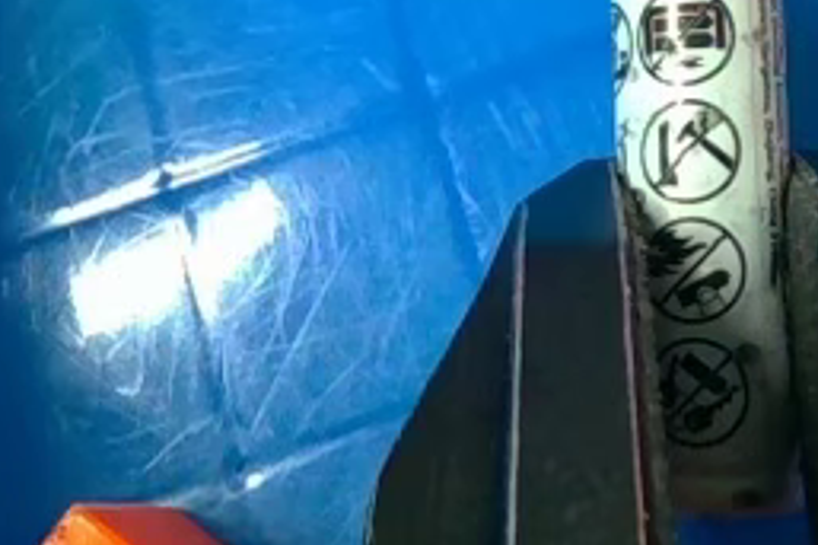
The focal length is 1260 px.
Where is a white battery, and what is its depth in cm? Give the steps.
Pixel: (701, 122)
Opposite edges: (636, 198), (782, 193)
Span in pixels = √((782 − 636)² + (198 − 193)²) = 146 px
Actual span ≈ 1.1 cm
Depth = focal length × actual span / span in pixels = 1260 × 1.1 / 146 = 9.5 cm
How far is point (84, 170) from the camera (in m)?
0.121
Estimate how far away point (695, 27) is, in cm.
9.7
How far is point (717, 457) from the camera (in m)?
0.092
